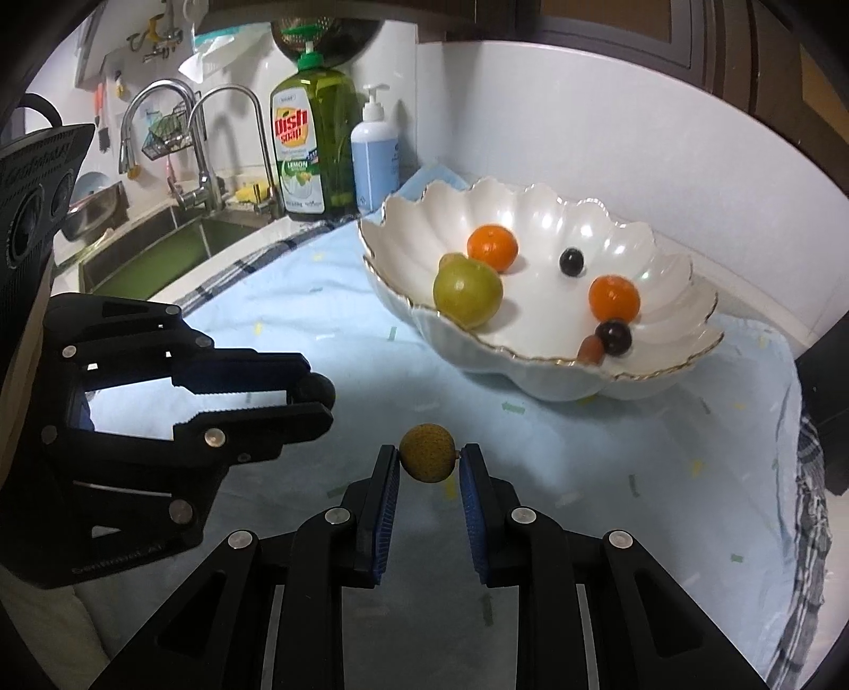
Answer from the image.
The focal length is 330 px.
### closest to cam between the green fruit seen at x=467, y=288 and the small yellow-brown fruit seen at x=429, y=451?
small yellow-brown fruit

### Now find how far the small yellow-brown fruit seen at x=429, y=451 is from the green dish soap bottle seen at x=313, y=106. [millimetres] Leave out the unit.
397

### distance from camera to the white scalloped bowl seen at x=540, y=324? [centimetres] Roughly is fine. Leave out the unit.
24

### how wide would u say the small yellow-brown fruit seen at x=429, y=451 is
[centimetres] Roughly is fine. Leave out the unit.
2

